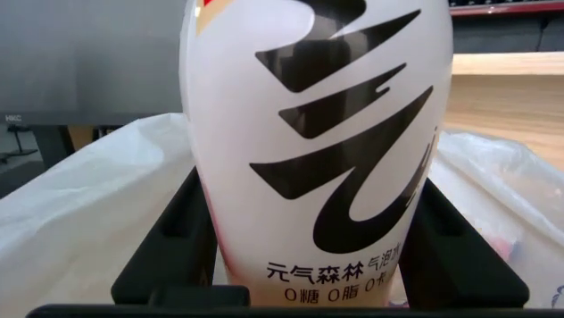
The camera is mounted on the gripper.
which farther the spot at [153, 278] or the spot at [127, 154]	The spot at [127, 154].
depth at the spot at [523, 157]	15.2 centimeters.
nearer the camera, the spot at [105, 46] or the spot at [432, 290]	The spot at [432, 290].
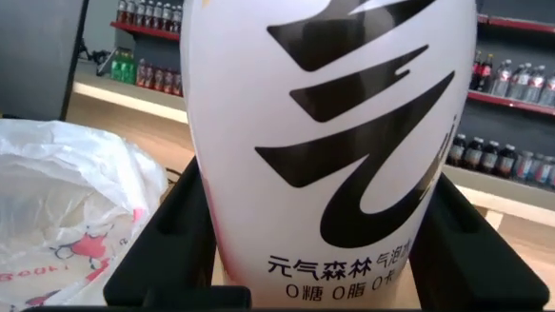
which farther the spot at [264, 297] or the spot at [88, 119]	The spot at [88, 119].
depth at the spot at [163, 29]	166.1 centimeters.
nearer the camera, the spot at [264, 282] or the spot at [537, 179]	The spot at [264, 282].
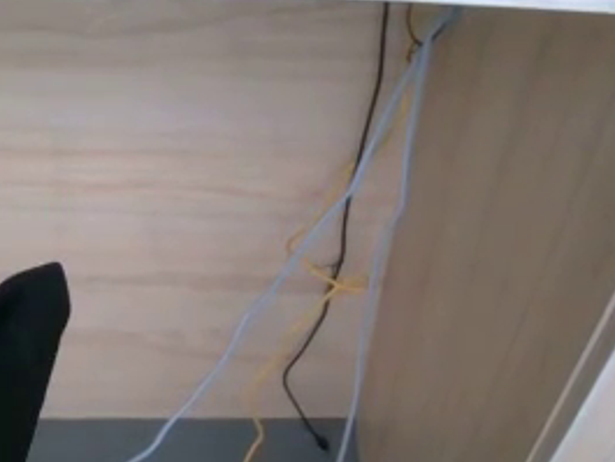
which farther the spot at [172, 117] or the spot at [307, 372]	The spot at [307, 372].
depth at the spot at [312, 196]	87.3 centimeters.
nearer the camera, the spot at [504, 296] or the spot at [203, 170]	The spot at [504, 296].
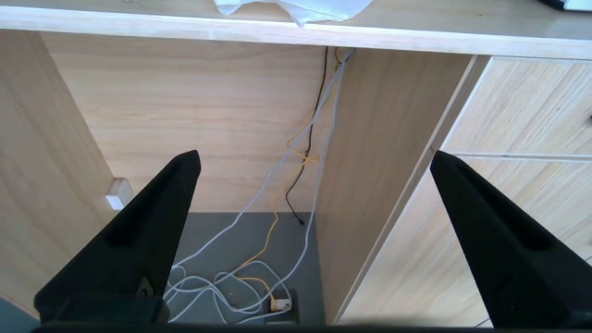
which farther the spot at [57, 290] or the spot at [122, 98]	The spot at [122, 98].
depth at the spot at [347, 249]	70.0 centimeters.
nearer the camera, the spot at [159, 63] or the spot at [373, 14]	The spot at [373, 14].
